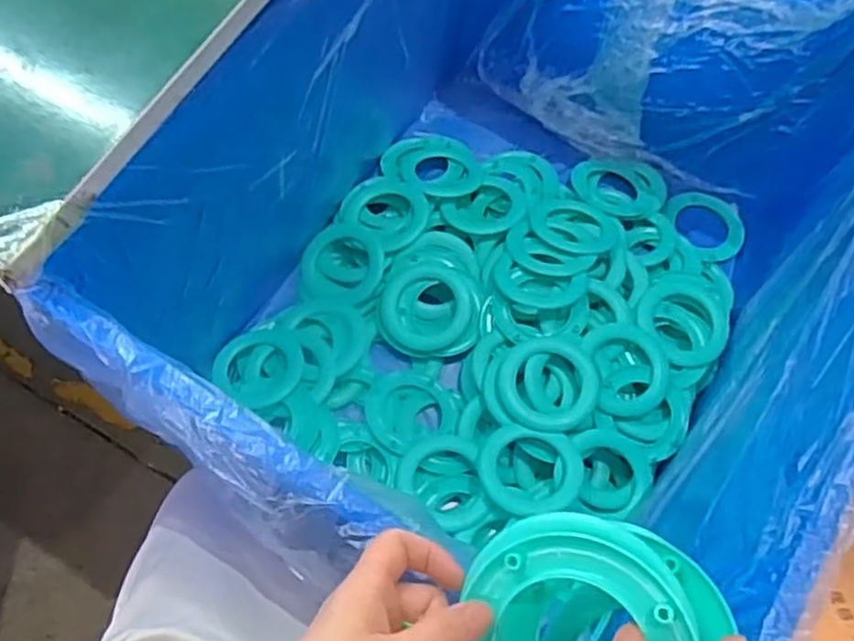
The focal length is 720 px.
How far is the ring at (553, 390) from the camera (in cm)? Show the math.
Edges: (494, 385), (599, 385)
Physical size: about 11.5 cm
Size in the image = 599 - 494 = 105 px
Depth = focal length * physical size / size in the image = 720 * 11.5 / 105 = 78.9 cm
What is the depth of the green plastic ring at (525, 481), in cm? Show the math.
Edges: (477, 469), (584, 469)
Physical size: about 11.3 cm
Size in the image = 584 - 477 = 107 px
Depth = focal length * physical size / size in the image = 720 * 11.3 / 107 = 76.0 cm
